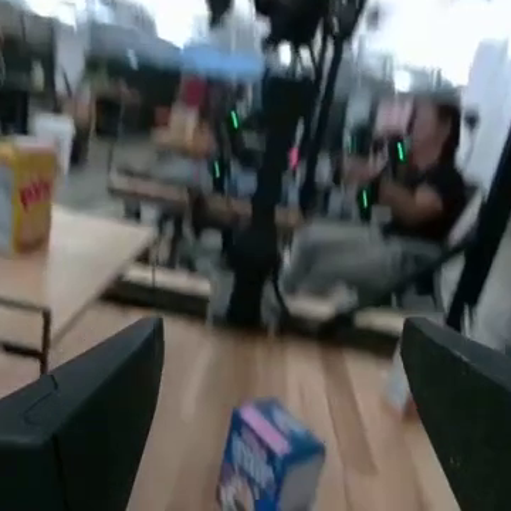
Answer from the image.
Q1. Range to the box seen at 274,456?
[A] 18 cm [B] 9 cm [C] 34 cm
A1. [C]

Q2. From the end effector's own viewpoint, up or down to point at the box seen at 274,456?
[A] down [B] up
A2. [A]

